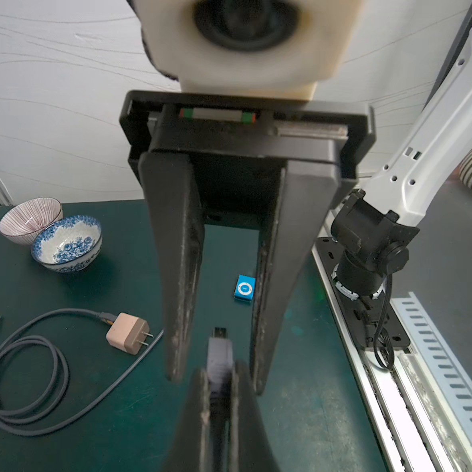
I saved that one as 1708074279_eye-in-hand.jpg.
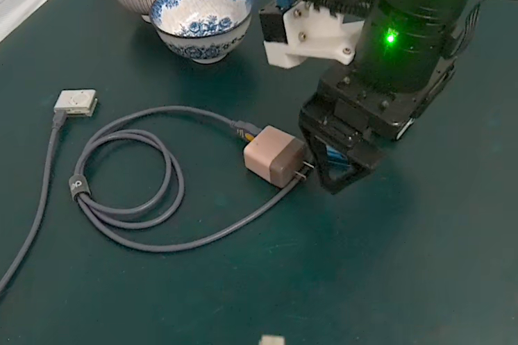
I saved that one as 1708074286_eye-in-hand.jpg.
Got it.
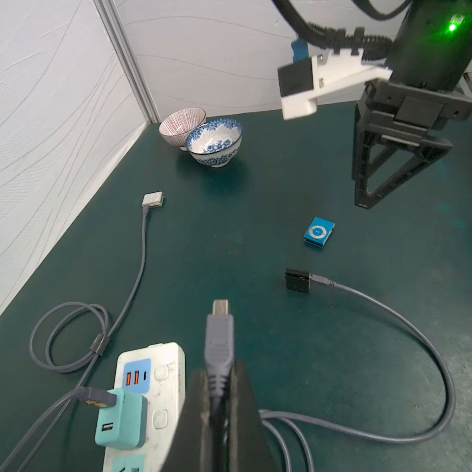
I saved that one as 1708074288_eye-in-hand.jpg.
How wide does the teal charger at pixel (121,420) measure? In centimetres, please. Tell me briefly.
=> My estimate is 4.6cm.
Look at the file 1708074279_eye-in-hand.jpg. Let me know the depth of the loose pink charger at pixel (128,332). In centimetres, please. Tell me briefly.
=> Its depth is about 37.1cm.
